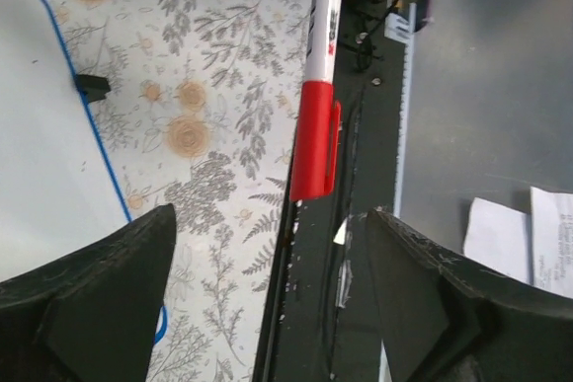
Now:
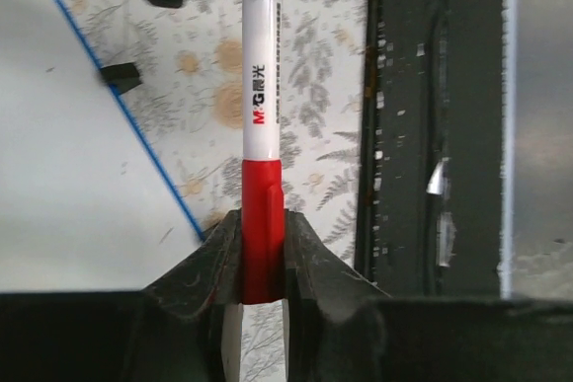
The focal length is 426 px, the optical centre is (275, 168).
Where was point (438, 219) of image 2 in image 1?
[340, 266]
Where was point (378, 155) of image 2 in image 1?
[299, 203]
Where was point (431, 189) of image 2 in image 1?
[337, 239]
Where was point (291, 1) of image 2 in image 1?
[247, 64]
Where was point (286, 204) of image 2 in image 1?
[216, 233]
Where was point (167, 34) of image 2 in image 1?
[137, 62]
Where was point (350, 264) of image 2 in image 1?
[264, 295]
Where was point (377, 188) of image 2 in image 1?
[295, 231]
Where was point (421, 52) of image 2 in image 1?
[340, 128]
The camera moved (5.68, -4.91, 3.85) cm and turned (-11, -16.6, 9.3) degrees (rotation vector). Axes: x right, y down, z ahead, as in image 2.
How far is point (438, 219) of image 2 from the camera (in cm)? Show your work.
In image 1: (340, 266)
Lens distortion: small
Without the rotation = (340, 266) rotated by (11, 16.6, -9.3) degrees = (483, 165)
Parallax in y = 165 - 219 = -54 px
Pixels from centre = 165 - 168 = -3 px
Depth = (focal length * move down - pixels from centre * move ahead) / parallax = (426 * (-4.91) - (-3) * 3.85) / (-54) = (-2091.66 - (-11.55)) / (-54) = -2080.11 / (-54) = 38.5 cm
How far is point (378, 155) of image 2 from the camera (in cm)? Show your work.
In image 1: (299, 203)
Lens distortion: small
Without the rotation = (299, 203) rotated by (11, 16.6, -9.3) degrees = (428, 105)
Parallax in x = 428 - 378 = 50 px
Pixels from centre = 428 - 275 = 153 px
Depth = (focal length * move right - pixels from centre * move ahead) / parallax = (426 * 5.68 - 153 * 3.85) / 50 = (2419.68 - 589.05) / 50 = 1830.63 / 50 = 36.6 cm
